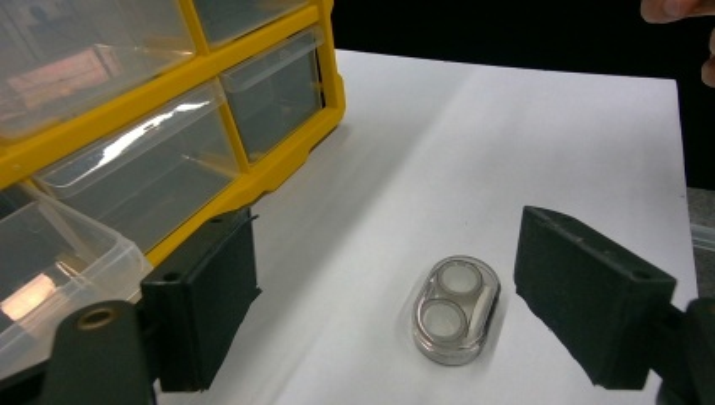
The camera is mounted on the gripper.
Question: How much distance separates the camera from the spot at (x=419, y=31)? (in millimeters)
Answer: about 843 millimetres

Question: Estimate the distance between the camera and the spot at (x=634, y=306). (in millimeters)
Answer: about 65 millimetres

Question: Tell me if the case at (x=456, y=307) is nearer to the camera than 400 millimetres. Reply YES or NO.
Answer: YES

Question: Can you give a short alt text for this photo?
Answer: Robot gripper over a small clear oval case beside a yellow drawer organizer

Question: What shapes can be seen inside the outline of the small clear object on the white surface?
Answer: Two circles side by side

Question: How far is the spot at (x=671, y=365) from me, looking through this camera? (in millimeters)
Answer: about 63 millimetres

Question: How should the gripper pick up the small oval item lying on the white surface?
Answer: Close the jaws gently on its opposite sides, without squeezing hard, then lift it straight up.

